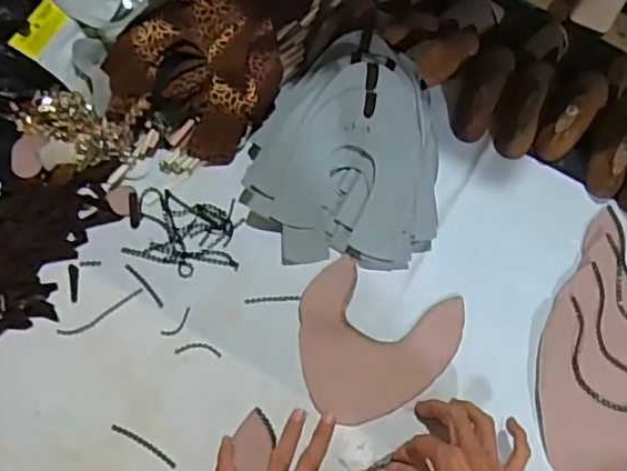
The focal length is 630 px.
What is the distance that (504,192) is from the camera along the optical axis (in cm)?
70.4

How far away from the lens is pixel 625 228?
2.242 feet

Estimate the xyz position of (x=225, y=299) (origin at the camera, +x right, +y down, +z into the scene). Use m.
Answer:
(-0.090, 0.066, 0.656)

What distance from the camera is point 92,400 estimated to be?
1.996ft

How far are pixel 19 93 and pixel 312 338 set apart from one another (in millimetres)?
420

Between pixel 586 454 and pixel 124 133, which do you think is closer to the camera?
pixel 586 454

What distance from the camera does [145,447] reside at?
1.956 ft

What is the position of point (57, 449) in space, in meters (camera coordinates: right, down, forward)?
(-0.235, 0.196, 0.589)

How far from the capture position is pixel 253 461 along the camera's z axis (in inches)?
23.16

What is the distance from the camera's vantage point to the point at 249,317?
0.648m

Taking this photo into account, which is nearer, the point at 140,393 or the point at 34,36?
the point at 140,393

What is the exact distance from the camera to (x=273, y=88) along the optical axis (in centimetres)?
72.0

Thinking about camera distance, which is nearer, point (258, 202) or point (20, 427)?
point (20, 427)

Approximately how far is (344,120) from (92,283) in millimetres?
315

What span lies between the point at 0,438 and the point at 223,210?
303mm

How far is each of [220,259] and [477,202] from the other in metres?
0.291

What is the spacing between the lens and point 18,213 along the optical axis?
0.678m

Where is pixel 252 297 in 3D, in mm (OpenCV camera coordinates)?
(-63, 64, 658)

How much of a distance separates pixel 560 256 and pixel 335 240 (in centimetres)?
24.5

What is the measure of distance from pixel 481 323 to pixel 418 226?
0.120 m

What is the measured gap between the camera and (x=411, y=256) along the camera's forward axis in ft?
2.182
